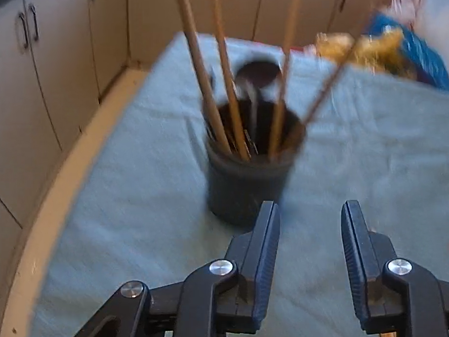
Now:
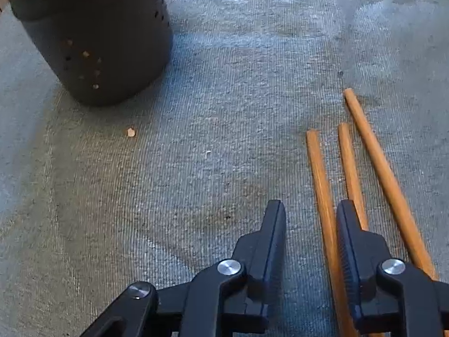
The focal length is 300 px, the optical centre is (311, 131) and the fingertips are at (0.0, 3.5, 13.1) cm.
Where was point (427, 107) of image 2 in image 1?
[411, 236]
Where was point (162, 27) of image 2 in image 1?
[275, 183]
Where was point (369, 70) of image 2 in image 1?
[381, 218]
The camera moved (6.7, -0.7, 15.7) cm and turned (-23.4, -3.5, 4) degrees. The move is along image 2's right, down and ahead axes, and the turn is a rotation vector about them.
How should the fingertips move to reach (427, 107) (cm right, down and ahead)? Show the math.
Same point in image 1: (411, 236)
Lens distortion: too large to triangulate
Estimated depth ≈ 16.7 cm
Right of the camera ≈ 6.9 cm
Down from the camera ≈ -1.4 cm
From the fingertips = (right, down, depth) - fingertips = (6.9, -1.4, 16.7) - (0.0, 3.5, 13.1) = (6.9, -4.9, 3.6) cm
Would closing now pinch that exact spot? no
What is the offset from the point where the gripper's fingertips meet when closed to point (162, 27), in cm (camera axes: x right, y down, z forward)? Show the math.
Same point in image 1: (275, 183)
Lens distortion: too large to triangulate
Estimated depth ≈ 13.4 cm
Right of the camera ≈ -7.6 cm
Down from the camera ≈ -5.3 cm
From the fingertips = (right, down, depth) - fingertips = (-7.6, -5.3, 13.4) - (0.0, 3.5, 13.1) = (-7.6, -8.8, 0.3) cm
Would closing now pinch that exact spot? no
